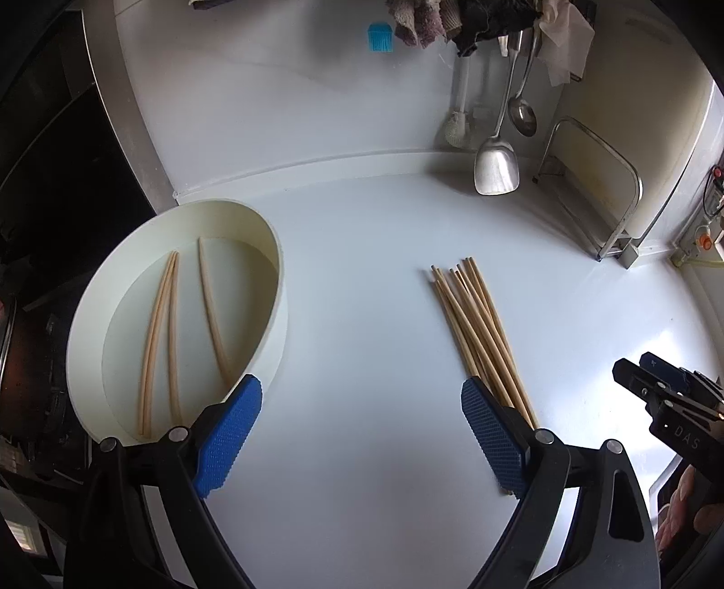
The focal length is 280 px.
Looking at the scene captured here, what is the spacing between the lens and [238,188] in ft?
1.295

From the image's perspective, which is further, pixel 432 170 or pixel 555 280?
pixel 432 170

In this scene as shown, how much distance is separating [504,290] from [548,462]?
10.99 inches

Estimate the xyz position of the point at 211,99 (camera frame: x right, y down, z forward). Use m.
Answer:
(-0.209, -0.283, 0.268)

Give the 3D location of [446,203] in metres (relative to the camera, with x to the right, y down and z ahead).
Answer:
(0.129, -0.150, 0.390)

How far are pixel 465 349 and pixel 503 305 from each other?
0.080 meters

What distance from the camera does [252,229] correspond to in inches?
11.23

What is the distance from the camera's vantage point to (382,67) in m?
0.284

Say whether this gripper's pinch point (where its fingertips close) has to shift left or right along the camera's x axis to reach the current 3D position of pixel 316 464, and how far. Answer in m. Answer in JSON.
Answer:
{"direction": "left", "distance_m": 0.038}

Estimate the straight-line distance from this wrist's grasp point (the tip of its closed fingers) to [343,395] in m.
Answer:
0.122

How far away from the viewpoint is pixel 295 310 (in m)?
0.292

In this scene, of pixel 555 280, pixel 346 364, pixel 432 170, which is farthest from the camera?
pixel 432 170

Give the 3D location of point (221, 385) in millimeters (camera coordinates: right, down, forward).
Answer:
(-126, 74, 220)

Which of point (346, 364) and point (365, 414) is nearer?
point (365, 414)

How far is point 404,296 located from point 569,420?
23.1cm

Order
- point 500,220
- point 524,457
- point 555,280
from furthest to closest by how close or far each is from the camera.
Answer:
1. point 500,220
2. point 555,280
3. point 524,457

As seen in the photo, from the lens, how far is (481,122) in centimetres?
36.4

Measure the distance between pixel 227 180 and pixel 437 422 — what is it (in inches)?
17.45

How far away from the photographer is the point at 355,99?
12.73 inches

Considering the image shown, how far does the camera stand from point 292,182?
0.411 m

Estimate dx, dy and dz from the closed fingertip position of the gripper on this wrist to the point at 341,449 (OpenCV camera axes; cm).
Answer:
(-1.7, 8.9, 8.4)

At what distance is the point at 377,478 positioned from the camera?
7.86 inches

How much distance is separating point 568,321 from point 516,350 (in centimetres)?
9.7

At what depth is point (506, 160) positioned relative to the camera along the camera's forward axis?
1.149 ft

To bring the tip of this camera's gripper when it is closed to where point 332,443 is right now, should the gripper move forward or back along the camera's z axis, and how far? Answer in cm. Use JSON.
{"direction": "forward", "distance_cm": 8.6}

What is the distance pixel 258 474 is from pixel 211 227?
0.941 feet

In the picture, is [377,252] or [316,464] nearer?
[316,464]
